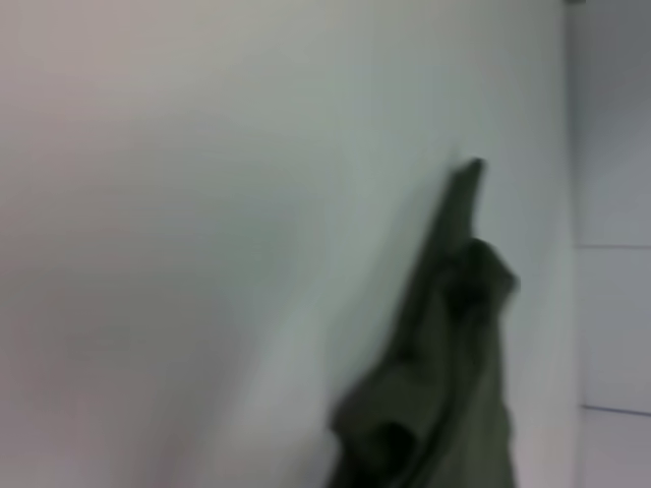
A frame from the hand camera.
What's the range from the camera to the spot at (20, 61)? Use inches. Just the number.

4

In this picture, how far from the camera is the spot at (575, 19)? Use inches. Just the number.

34

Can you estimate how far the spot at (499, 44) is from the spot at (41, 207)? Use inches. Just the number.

16

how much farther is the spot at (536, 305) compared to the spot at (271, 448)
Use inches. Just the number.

18

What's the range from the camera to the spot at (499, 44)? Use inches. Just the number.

17

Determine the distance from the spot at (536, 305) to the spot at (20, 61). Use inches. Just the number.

23

